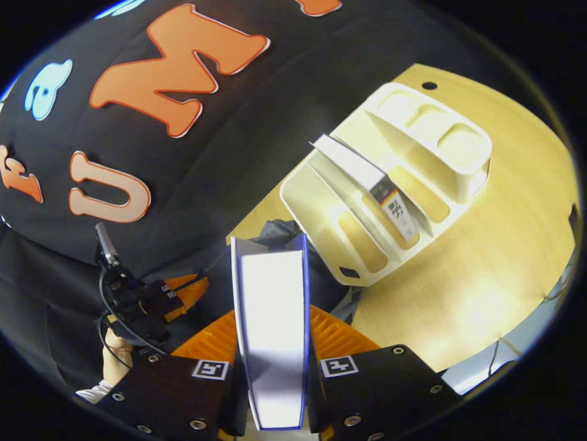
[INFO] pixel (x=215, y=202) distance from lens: 621 mm
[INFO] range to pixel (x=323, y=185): 443 mm
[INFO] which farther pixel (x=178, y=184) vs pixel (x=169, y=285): pixel (x=178, y=184)
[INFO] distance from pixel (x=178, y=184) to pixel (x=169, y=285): 341 mm
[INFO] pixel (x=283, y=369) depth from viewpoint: 87 mm
